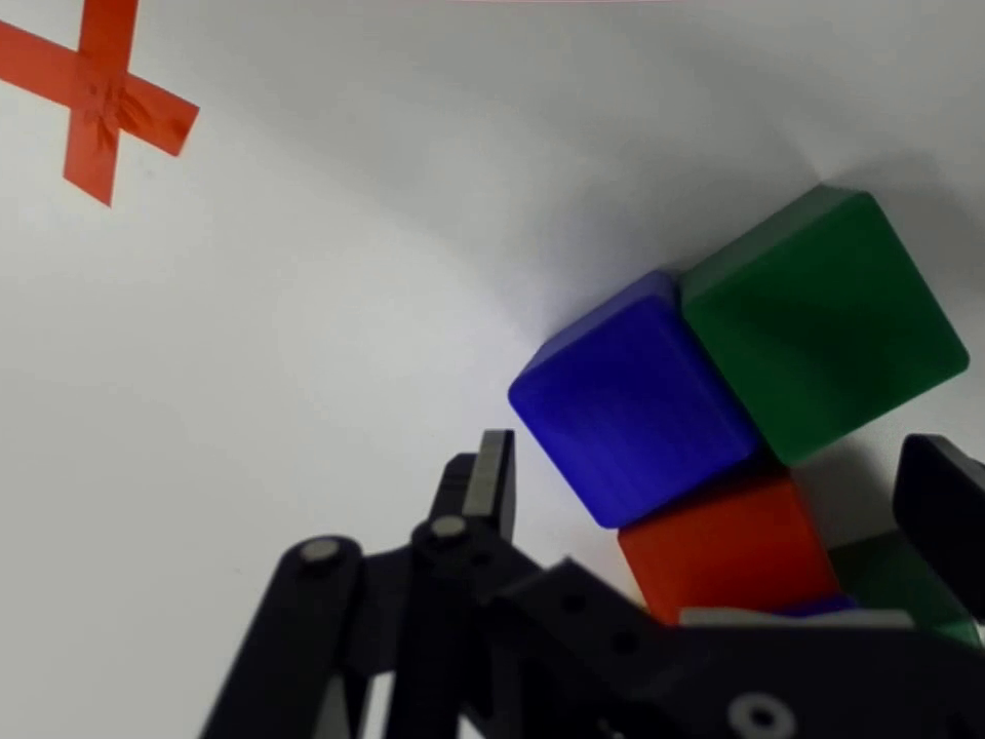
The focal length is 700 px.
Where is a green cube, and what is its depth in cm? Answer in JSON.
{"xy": [832, 327], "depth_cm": 16.7}
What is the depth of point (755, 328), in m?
0.17
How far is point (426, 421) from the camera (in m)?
0.25
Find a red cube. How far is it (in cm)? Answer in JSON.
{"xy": [730, 543], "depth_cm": 18.5}
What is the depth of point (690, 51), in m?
0.20
